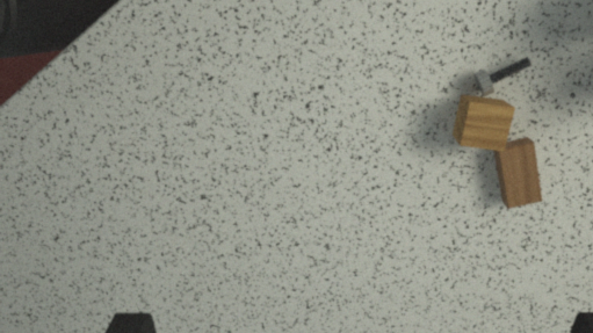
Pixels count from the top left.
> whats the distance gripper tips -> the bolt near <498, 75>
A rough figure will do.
About 28 centimetres
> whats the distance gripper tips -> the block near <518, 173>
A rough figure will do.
About 29 centimetres
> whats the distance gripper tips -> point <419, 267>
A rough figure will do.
About 31 centimetres
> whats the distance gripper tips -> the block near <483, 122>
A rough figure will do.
About 25 centimetres
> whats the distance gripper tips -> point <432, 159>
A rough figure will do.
About 28 centimetres
